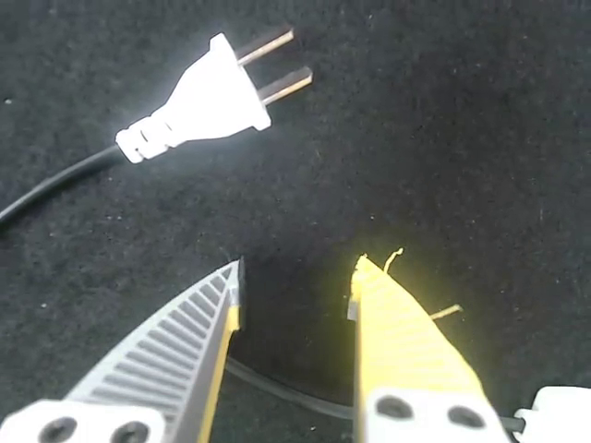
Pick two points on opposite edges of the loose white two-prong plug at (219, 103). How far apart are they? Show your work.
True span ≈ 2.1 cm
Endpoints: (185, 70), (245, 129)
Apparent span = √((245 − 185)² + (129 − 70)²) = 84 px
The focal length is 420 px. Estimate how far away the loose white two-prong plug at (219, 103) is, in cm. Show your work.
Depth = focal length × true span ÷ apparent span = 420 × 2.1 ÷ 84 = 10.5 cm
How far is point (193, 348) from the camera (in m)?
0.091
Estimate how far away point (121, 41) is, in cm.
11.5
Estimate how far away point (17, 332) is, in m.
0.119
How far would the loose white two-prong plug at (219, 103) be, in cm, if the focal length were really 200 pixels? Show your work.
Depth = focal length × true span ÷ apparent span = 200 × 2.1 ÷ 84 = 5.0 cm
